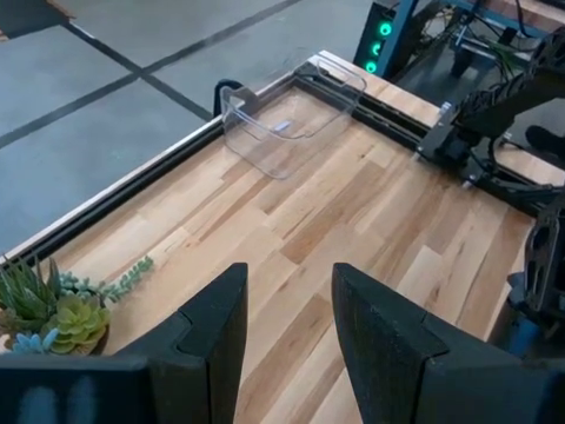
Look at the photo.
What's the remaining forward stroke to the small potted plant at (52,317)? 24.6 centimeters ahead.
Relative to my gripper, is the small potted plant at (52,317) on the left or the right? Left, no doubt.
